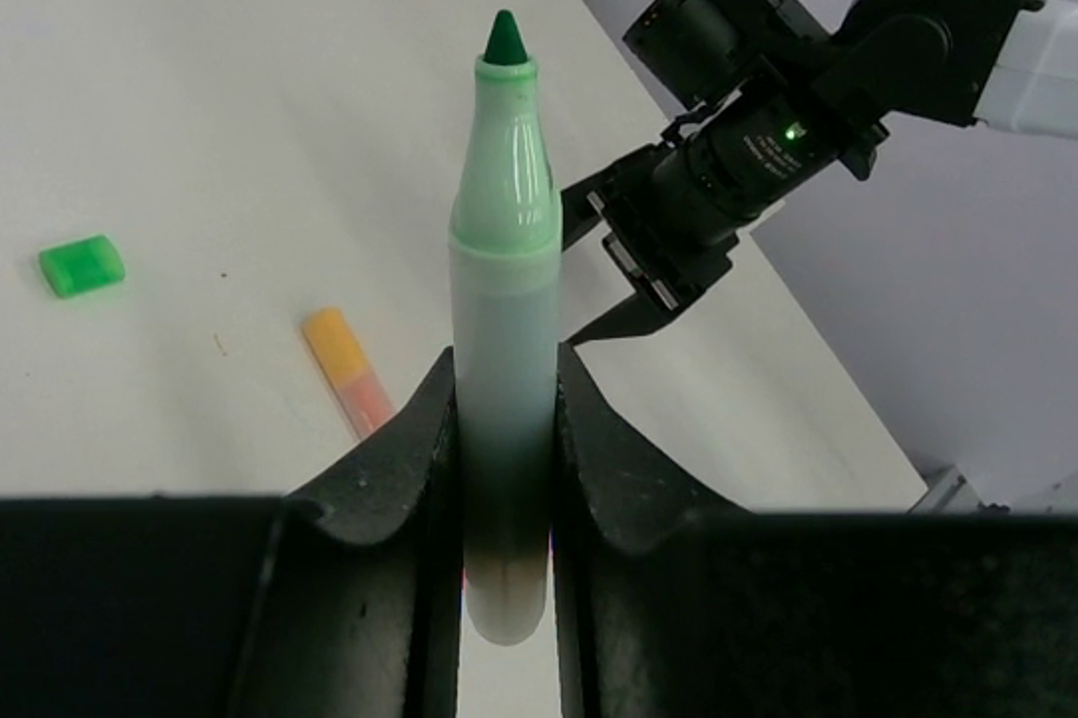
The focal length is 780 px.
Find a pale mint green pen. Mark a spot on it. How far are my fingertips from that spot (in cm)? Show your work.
Where the fingertips would meet: pixel (505, 361), depth ~ 14.9 cm
Pale mint green pen: pixel (506, 219), depth ~ 9.2 cm
Ahead = object depth - fingertip depth = 9.2 - 14.9 = -5.7 cm
Right of the fingertips ~ 0.1 cm
Down from the fingertips ~ -2.4 cm
Total distance = sqrt(ahead**2 + right**2 + down**2) = sqrt((-5.7)**2 + 0.1**2 + (-2.4)**2) = 6.2 cm
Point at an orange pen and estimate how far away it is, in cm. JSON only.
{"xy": [337, 351], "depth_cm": 42.9}
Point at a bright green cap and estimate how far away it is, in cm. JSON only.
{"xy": [86, 265], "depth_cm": 38.1}
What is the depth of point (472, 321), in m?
0.100
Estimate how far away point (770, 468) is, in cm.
61.3
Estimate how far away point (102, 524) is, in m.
0.034
